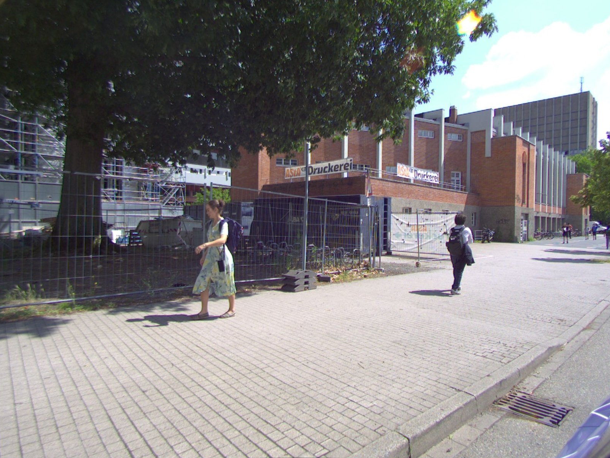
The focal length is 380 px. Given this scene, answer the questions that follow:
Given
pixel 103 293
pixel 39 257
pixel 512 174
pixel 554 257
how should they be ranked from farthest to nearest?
pixel 512 174
pixel 554 257
pixel 39 257
pixel 103 293

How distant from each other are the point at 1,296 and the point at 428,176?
2660 centimetres

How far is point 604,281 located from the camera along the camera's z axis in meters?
10.5

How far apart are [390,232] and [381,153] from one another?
51.6ft

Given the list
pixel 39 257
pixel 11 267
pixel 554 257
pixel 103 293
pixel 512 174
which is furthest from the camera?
pixel 512 174

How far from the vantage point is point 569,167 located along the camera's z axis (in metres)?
57.2

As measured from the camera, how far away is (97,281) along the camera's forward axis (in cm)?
817

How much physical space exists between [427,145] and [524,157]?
28.7ft

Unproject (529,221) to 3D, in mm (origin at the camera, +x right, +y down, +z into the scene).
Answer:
(21062, -710, 35876)

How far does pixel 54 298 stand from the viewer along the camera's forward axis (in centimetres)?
626

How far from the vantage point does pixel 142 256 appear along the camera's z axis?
12175mm

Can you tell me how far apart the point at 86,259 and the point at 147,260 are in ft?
5.54

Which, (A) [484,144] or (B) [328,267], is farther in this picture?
(A) [484,144]

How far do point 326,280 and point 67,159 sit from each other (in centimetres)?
934

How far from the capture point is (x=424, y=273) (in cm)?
1144

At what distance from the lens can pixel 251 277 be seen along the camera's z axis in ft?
30.5

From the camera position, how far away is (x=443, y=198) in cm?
2920

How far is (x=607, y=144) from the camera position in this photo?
59.7ft

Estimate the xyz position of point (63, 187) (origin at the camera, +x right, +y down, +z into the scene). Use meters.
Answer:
(-7.84, -1.31, 12.16)

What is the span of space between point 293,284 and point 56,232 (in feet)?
29.2

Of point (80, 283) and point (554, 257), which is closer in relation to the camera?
point (80, 283)

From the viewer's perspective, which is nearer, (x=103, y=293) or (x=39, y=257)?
(x=103, y=293)

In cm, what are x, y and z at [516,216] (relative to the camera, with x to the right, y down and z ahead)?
(1815, -100, 3291)
